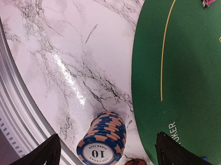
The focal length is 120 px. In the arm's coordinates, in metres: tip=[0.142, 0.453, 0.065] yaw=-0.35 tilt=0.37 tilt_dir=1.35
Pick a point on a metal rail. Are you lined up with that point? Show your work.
Metal rail: pixel (14, 113)
Spot straight below the gripper: (108, 141)
Gap right in the picture ~ -0.166 m
Gap up in the picture ~ -0.008 m (measured parallel to the ground, though from here the point appears above the landing spot)
Picture right, in the arm's axes = (cos(yaw), sin(yaw)) = (cos(-0.35), sin(-0.35)) = (0.939, -0.343)
Picture up, in the arm's axes = (-sin(yaw), cos(yaw)) = (0.343, 0.939)
Move = gap right * picture right + gap up * picture up = -0.166 * (0.939, -0.343) + (-0.008) * (0.343, 0.939) = (-0.159, 0.049) m
Goal = tip + move = (0.142, 0.453) + (-0.159, 0.049) = (-0.017, 0.502) m
Length of the move = sqrt((-0.159)**2 + 0.049**2) = 0.166 m
Lined up (within 0.02 m)? 0.166 >= 0.02, so no
